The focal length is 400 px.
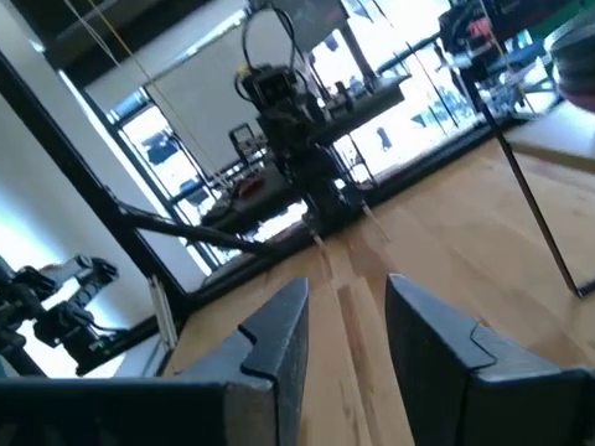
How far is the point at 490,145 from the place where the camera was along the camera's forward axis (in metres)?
0.71

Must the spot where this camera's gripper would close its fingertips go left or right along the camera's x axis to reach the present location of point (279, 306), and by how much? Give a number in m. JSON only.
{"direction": "left", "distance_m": 0.018}

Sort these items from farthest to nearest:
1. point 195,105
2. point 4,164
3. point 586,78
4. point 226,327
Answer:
1. point 195,105
2. point 4,164
3. point 226,327
4. point 586,78

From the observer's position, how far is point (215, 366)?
6.1 cm

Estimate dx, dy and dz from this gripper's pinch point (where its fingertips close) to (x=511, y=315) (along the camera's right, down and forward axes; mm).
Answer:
(173, 62, 237)

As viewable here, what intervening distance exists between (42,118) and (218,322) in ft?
1.51

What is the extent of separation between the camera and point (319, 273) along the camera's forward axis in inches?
25.50

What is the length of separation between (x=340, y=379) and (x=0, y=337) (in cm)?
72.6

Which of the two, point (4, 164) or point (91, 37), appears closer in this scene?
point (4, 164)

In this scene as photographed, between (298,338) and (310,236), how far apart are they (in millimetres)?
700

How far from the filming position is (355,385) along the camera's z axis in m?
0.38

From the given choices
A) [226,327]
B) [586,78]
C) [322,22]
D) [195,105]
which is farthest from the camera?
[195,105]

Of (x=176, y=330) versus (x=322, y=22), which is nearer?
(x=176, y=330)

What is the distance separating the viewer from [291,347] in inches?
2.72

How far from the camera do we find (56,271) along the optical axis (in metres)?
0.88

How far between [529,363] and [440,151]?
0.78 metres

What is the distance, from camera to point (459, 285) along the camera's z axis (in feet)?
1.38

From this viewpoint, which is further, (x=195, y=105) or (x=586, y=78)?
(x=195, y=105)

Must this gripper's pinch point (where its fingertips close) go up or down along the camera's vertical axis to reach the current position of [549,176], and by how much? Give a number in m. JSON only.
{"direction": "up", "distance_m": 0.079}

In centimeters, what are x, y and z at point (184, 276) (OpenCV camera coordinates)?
(-23.6, 11.3, 85.2)

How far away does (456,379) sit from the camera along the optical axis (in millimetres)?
63

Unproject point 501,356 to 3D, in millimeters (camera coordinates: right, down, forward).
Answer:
(32, 21, 62)

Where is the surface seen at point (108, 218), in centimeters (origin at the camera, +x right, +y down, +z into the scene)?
(-34.9, -0.8, 75.4)

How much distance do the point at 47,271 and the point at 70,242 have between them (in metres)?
1.82

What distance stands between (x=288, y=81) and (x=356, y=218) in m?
0.29

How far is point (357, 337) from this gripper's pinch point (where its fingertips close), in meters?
0.35

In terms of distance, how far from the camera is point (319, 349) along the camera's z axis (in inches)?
18.23
